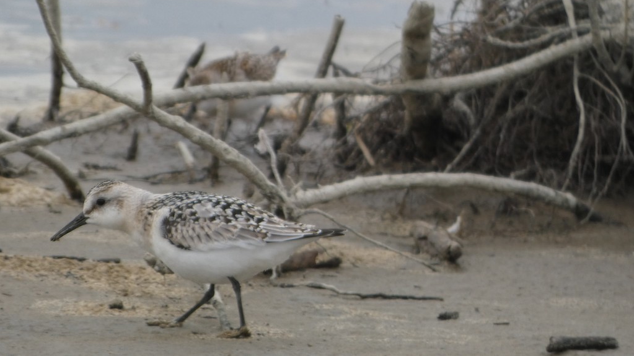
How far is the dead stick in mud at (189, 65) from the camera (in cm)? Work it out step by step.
Opposite edges: (205, 42), (175, 88)
Physical span ≈ 44.1 cm
Span in pixels = √((205 − 175)² + (88 − 42)²) = 55 px
Focal length ≈ 2170 px
Distance from the camera = focal length × physical span / span in pixels = 2170 × 44.1 / 55 = 1739.9 cm
